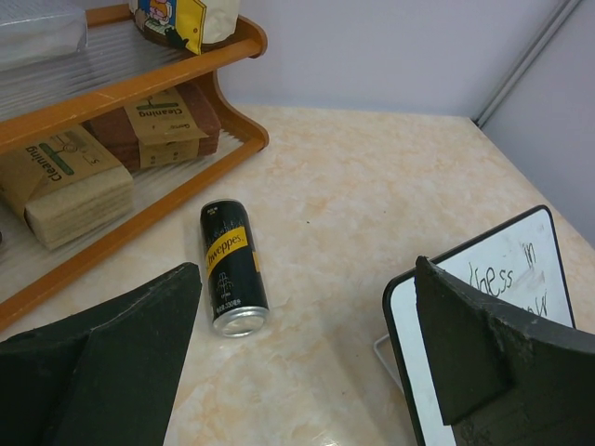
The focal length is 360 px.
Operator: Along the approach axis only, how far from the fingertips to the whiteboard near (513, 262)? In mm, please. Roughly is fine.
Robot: 141
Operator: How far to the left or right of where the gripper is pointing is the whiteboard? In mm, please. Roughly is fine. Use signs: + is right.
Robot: 227
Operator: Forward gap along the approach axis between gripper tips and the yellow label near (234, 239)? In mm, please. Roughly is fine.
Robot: 155
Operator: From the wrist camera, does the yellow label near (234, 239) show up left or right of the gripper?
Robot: left
